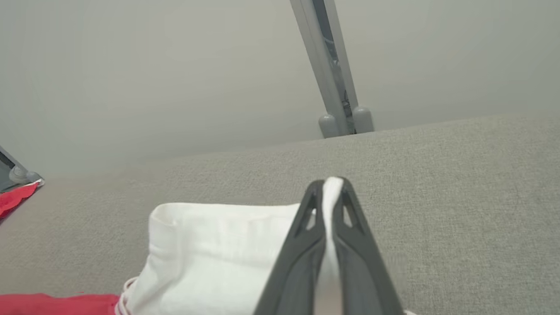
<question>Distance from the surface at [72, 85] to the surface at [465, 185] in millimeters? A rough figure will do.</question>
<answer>About 830 millimeters.</answer>
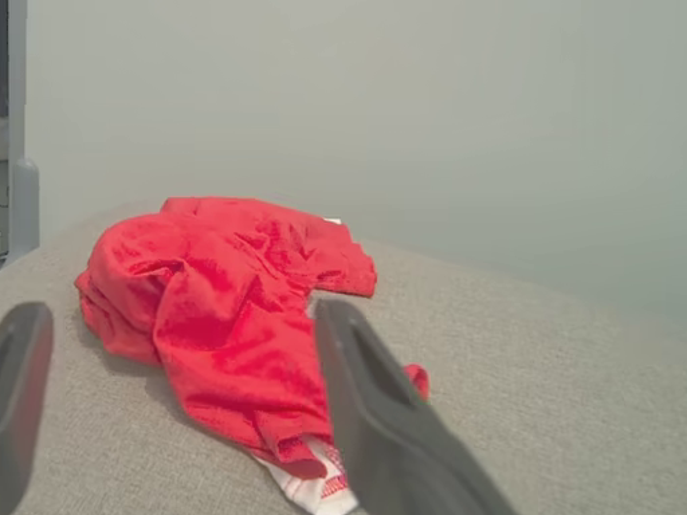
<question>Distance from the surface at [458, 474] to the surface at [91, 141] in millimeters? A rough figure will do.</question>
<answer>About 839 millimeters.</answer>
